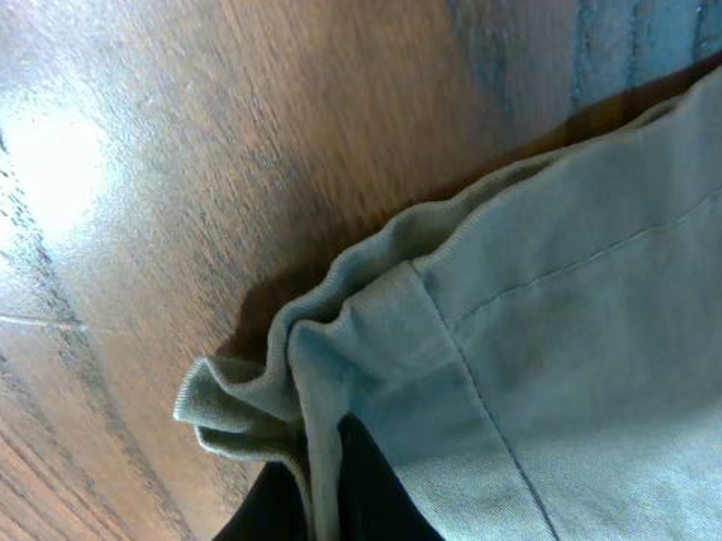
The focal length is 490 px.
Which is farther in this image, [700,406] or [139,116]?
[700,406]

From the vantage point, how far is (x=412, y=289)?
0.074 m

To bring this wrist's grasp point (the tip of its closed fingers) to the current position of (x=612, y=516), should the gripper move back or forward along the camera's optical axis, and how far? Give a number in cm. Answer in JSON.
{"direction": "forward", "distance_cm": 2.1}

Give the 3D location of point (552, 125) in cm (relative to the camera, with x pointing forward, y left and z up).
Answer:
(6.5, -2.5, 1.9)

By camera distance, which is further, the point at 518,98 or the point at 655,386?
the point at 655,386

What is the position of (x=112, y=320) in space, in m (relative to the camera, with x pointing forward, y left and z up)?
(0.076, 0.040, -0.008)

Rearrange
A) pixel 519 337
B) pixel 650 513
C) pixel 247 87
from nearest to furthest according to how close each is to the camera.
pixel 247 87 → pixel 519 337 → pixel 650 513

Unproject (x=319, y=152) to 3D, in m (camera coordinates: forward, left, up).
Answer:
(0.065, 0.006, 0.016)

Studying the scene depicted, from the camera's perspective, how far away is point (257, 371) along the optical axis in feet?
0.263

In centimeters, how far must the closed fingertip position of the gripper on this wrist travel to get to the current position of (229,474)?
2.1

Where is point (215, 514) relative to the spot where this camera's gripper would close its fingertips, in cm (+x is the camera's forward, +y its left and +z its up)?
(1.1, 2.5, -2.0)

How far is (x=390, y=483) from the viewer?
0.219 feet

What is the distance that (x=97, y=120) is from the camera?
0.059m

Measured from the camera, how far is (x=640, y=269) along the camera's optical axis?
0.264ft

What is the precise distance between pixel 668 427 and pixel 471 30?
3.42 inches

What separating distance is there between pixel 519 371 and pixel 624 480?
45 mm

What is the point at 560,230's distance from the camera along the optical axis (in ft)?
0.245

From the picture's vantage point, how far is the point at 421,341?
0.263 ft

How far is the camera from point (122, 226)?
0.067 metres

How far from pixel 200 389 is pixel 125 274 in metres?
0.024

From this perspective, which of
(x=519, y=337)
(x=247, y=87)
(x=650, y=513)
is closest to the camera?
(x=247, y=87)

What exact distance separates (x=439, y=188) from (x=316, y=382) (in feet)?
0.115

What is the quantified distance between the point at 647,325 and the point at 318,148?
0.064 meters

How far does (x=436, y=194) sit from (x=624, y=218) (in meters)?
0.030

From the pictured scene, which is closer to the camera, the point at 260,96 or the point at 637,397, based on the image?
the point at 260,96

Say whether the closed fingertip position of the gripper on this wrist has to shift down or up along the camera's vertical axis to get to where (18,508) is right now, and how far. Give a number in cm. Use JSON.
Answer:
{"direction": "down", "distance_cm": 1.8}

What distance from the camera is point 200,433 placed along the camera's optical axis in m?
0.087
